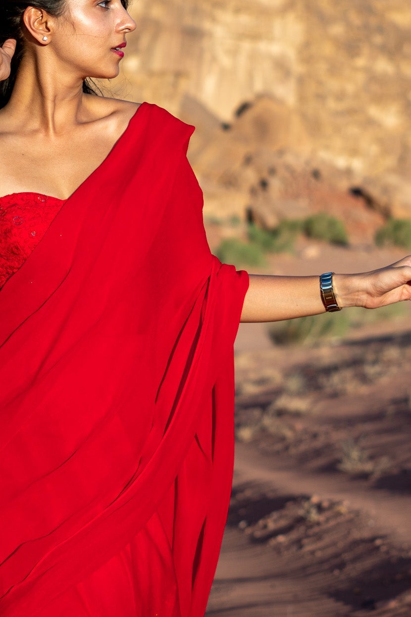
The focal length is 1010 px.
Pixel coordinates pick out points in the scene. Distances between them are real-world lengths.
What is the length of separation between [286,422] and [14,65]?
235 inches

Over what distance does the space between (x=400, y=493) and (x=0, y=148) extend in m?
4.24

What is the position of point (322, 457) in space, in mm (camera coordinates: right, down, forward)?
(797, 1010, 7034)

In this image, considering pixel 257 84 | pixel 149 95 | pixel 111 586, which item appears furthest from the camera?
pixel 257 84

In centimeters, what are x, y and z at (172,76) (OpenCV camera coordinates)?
(-71, -503, 2156)

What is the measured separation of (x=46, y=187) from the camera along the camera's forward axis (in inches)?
86.2

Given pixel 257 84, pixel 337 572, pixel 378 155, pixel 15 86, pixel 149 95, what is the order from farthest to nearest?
pixel 378 155, pixel 257 84, pixel 149 95, pixel 337 572, pixel 15 86

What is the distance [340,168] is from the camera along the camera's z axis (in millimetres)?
28052

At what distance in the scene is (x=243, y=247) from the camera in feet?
65.7

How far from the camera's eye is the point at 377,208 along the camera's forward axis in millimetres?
25725

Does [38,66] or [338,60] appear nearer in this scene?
[38,66]

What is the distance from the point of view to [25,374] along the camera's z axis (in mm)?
1976

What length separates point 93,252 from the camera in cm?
207

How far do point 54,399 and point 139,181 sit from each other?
528 millimetres

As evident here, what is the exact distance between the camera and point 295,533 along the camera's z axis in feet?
18.1

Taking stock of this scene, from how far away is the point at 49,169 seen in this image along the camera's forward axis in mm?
2221

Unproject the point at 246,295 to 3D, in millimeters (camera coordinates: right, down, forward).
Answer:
(95, -32, 2347)

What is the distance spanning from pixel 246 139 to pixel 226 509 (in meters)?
24.8

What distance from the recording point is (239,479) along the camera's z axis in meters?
6.75

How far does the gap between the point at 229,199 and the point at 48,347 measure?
21397 mm

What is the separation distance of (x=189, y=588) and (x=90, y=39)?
1233 millimetres

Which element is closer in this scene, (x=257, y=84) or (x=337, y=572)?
(x=337, y=572)

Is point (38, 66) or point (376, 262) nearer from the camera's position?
point (38, 66)
